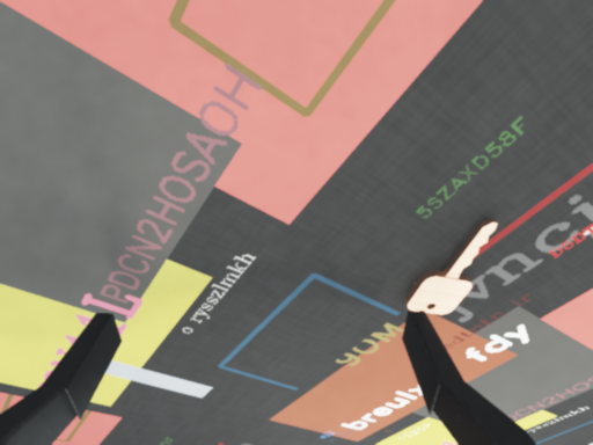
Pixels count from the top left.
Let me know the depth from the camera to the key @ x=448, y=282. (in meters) 0.142 meters
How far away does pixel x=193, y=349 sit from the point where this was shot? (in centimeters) 16.9 centimeters
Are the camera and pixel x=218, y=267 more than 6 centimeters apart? Yep
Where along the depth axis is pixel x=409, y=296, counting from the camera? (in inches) 5.9 inches
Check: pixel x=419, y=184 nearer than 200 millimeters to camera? Yep
